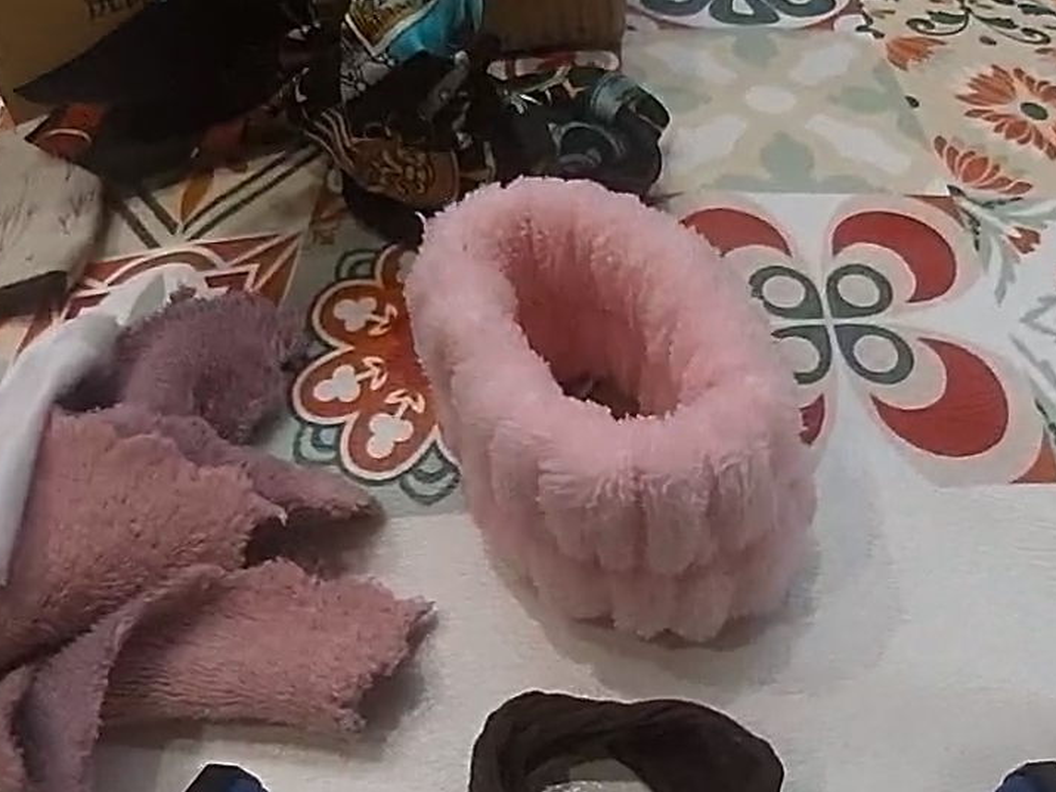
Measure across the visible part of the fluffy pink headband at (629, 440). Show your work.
Actual size ≈ 8.9 cm
Opposite edges: (537, 179), (701, 643)
Apparent size = √((701 - 537)² + (643 - 179)²) = 492 px
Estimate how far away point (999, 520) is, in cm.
17.8
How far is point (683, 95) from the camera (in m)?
0.263
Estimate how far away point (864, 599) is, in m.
0.170
